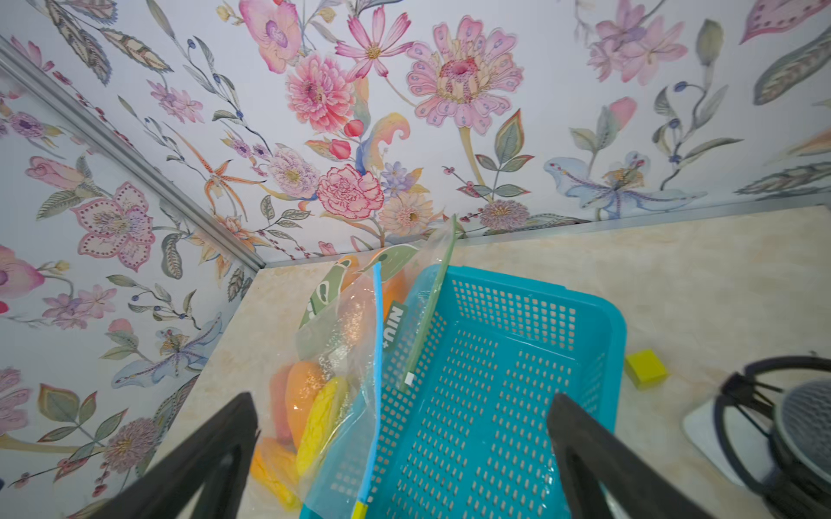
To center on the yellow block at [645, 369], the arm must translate right.
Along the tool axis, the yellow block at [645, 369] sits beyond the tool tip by 17.9cm.
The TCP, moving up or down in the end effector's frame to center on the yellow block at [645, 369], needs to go 17.5cm down.
